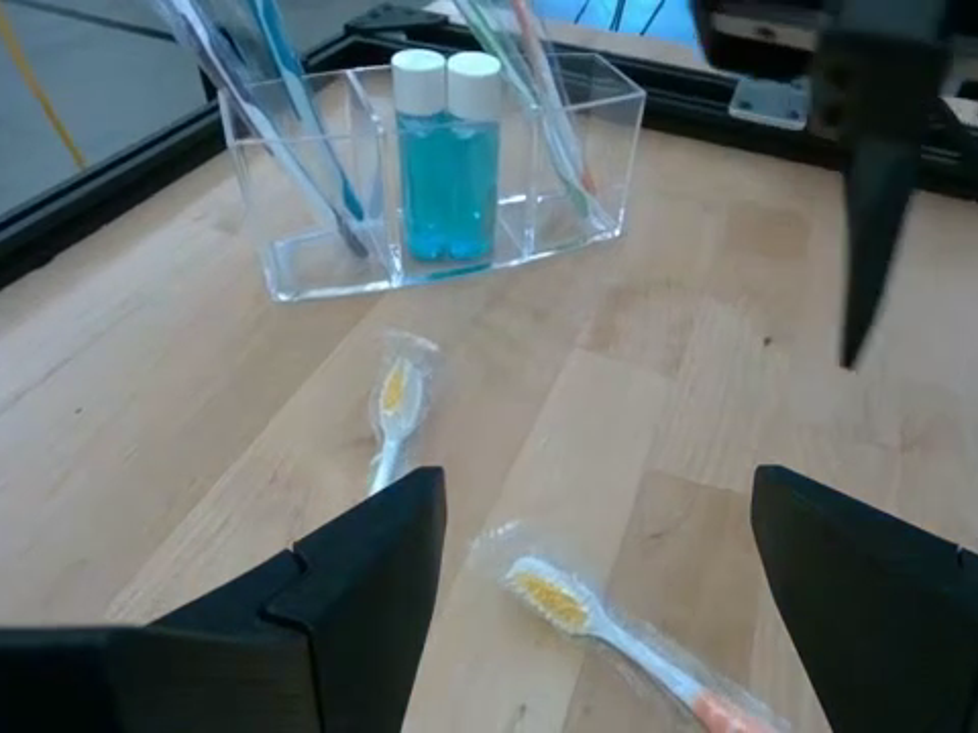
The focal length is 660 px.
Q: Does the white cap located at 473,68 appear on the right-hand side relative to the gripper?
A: Nope
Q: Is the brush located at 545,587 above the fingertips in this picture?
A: Nope
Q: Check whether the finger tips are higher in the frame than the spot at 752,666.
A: Yep
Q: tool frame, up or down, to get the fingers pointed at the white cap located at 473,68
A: Up
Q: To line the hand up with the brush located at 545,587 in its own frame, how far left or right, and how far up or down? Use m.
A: Left: 0.007m, then down: 0.075m
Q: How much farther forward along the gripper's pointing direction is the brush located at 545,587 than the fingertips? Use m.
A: ~0.070m
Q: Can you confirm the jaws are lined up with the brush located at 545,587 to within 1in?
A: Nope
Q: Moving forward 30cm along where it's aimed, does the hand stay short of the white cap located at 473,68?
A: Nope
